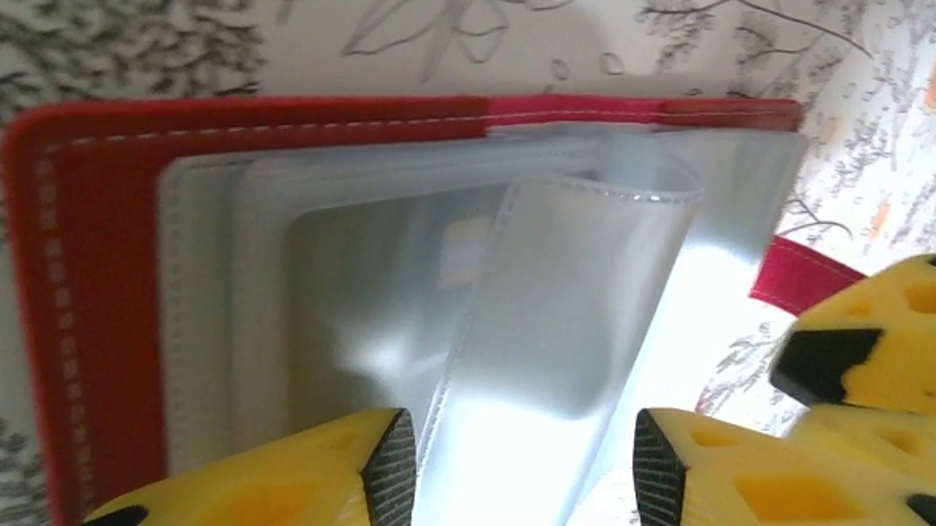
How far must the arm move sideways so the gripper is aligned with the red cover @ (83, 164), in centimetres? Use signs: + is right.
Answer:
-4.7
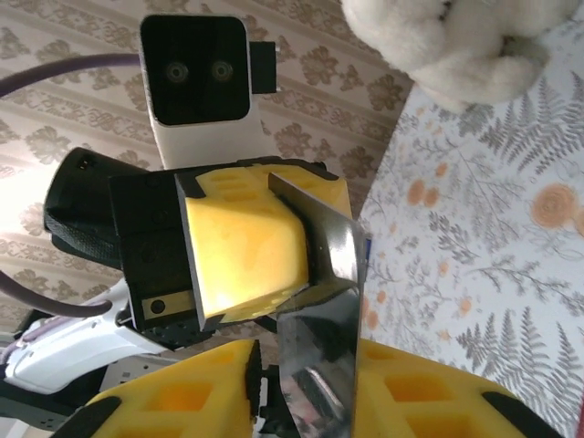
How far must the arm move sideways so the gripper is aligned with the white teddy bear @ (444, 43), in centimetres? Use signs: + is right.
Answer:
+15.2
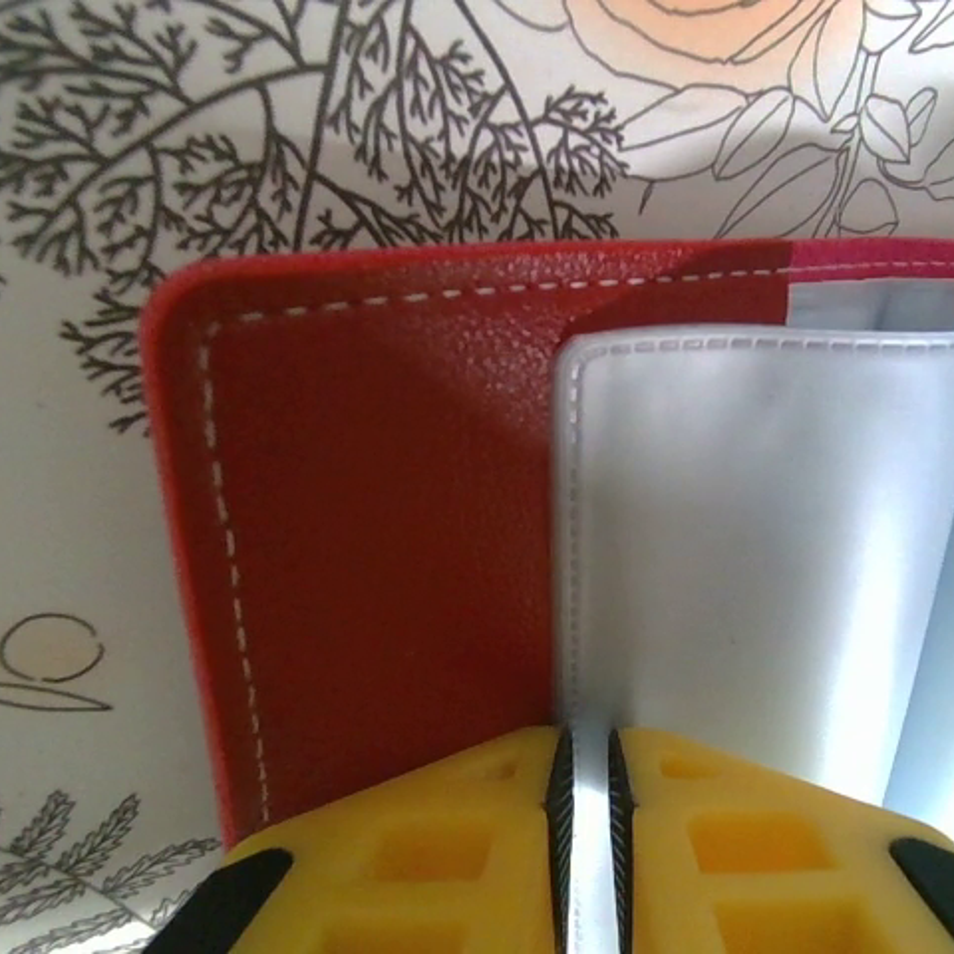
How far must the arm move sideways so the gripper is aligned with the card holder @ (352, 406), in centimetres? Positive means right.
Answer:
-2.0
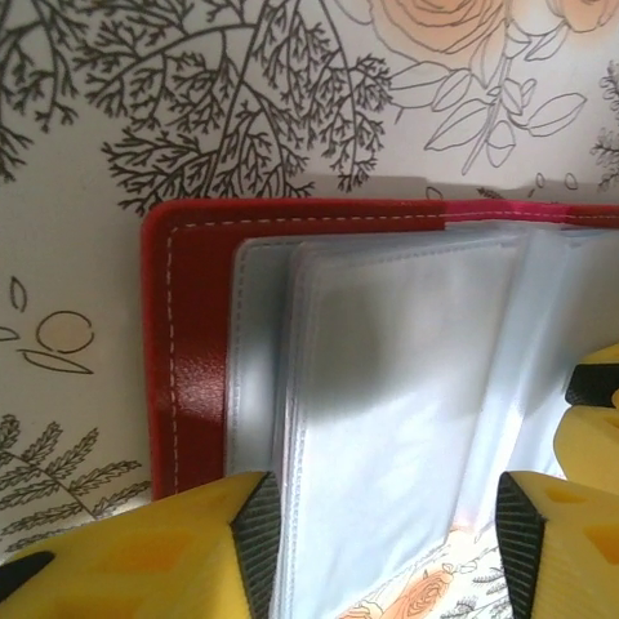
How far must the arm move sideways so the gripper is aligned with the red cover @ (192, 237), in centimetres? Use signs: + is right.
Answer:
-3.1
